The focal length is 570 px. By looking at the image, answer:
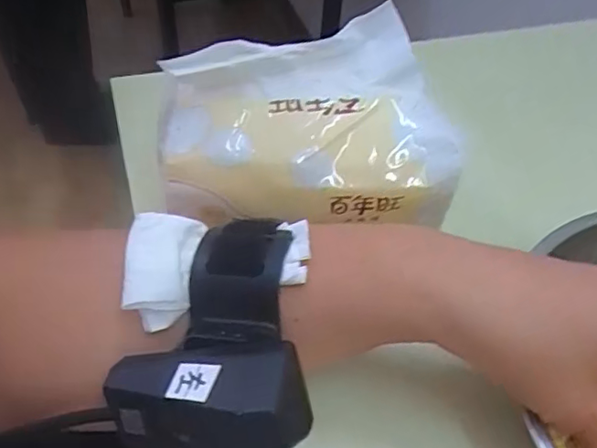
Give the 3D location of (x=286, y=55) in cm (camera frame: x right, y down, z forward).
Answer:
(-0.6, -8.4, 27.9)

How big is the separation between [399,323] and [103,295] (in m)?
0.126

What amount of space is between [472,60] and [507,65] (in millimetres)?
41

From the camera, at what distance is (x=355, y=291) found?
206mm

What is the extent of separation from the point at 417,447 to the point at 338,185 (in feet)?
0.394

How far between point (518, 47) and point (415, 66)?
0.830ft

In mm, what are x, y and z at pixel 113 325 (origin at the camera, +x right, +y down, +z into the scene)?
(-80, 44, 249)

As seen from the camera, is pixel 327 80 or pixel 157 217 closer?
pixel 157 217

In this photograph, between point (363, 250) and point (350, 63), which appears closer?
point (363, 250)

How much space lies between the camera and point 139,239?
0.218m

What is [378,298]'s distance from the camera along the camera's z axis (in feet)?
0.672

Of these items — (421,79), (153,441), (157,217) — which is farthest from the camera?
(421,79)

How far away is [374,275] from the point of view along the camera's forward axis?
208mm

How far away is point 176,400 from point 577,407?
0.469 feet

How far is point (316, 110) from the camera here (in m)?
0.267

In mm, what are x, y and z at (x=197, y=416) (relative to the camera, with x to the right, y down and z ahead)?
(-32, 62, 184)

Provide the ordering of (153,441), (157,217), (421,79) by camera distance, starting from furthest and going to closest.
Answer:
(421,79), (157,217), (153,441)

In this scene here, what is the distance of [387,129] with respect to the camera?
10.54 inches

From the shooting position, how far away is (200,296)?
213 millimetres

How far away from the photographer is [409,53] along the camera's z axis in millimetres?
286

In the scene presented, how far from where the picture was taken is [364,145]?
0.873 ft

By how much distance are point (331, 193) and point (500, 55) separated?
305mm

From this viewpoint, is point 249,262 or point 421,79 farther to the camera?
point 421,79
